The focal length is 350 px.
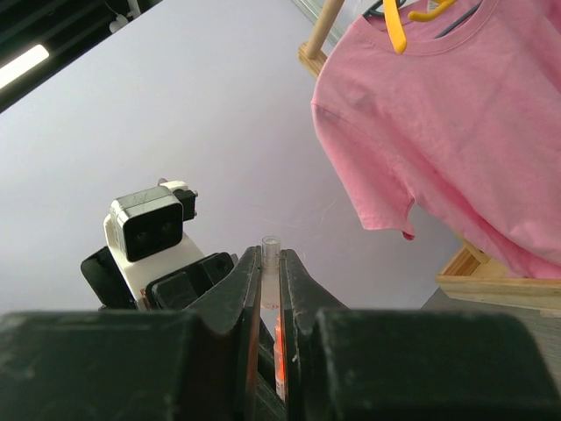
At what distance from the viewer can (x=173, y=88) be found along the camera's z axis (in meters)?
0.794

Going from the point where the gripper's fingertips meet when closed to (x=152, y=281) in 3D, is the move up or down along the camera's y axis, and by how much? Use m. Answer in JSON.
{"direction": "down", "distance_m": 0.027}

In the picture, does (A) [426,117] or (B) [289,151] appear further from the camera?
(B) [289,151]

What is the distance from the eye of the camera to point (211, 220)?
77.5 cm

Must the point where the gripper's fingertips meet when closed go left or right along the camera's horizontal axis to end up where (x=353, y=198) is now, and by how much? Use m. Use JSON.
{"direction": "right", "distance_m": 0.112}

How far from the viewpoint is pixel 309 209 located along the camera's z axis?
805mm

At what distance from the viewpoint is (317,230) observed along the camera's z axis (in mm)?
802

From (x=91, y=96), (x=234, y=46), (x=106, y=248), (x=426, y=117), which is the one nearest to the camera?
(x=106, y=248)

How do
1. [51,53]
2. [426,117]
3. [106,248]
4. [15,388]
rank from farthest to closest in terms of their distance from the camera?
[51,53]
[426,117]
[106,248]
[15,388]

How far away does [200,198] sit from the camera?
776 millimetres

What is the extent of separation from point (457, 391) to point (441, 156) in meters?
0.507

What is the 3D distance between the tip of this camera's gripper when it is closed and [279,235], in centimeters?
64.2

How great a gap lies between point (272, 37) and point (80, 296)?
739mm

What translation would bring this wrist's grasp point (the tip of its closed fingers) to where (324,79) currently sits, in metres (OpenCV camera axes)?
(0.072, -0.210, 0.338)

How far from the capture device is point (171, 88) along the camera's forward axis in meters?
0.794

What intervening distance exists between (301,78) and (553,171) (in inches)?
21.81

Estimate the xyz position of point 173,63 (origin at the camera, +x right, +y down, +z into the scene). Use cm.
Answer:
(-24.0, -35.3, 80.1)

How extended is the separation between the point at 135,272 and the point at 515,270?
0.536 m

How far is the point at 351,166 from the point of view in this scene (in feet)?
1.603

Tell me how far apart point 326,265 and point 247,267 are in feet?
2.291

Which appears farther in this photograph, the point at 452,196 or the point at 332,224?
the point at 332,224

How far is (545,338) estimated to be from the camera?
46.1 cm

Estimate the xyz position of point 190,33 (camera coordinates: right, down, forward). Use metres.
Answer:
(-0.203, -0.431, 0.814)

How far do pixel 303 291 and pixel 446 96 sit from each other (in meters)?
0.481

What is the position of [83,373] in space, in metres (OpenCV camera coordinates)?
(-0.017, 0.014, 0.031)

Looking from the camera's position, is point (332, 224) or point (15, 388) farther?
point (332, 224)

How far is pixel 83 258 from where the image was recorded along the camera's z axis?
2.415 feet
